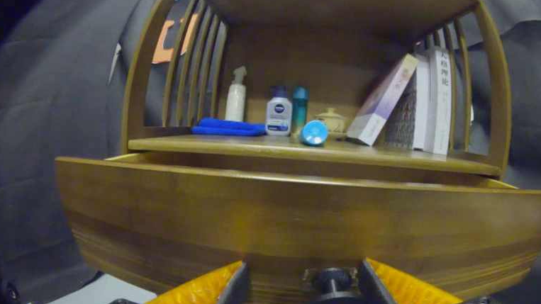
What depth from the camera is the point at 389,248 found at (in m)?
0.122

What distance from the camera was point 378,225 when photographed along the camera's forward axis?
0.121 metres

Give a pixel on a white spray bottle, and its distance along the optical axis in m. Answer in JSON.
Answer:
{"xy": [236, 96], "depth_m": 0.534}

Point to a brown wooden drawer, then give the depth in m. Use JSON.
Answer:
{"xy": [298, 220], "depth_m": 0.127}

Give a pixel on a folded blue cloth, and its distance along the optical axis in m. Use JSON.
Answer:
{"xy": [227, 127], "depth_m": 0.447}

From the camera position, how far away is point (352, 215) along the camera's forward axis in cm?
12.2

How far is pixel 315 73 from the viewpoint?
0.555 m

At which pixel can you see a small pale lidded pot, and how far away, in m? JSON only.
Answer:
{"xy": [331, 119], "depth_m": 0.482}

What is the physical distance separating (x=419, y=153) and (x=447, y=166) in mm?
99

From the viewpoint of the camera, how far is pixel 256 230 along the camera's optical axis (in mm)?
132

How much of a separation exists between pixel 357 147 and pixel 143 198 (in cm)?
28.4

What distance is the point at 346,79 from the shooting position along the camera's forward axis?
54.7 cm

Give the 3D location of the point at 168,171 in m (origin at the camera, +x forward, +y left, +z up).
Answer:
(0.135, 0.065, -0.013)

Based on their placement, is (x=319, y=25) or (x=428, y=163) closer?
(x=428, y=163)

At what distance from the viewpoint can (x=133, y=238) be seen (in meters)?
0.148

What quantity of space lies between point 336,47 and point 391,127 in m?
0.286

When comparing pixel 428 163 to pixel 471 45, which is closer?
pixel 428 163

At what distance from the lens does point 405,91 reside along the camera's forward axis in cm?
42.5

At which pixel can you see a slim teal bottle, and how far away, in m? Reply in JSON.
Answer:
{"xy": [300, 105], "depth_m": 0.545}

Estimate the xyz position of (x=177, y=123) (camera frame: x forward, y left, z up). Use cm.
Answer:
(40.6, 17.7, 6.4)

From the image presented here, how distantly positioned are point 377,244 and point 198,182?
12.1 centimetres

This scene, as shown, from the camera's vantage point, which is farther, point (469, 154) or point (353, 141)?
point (353, 141)
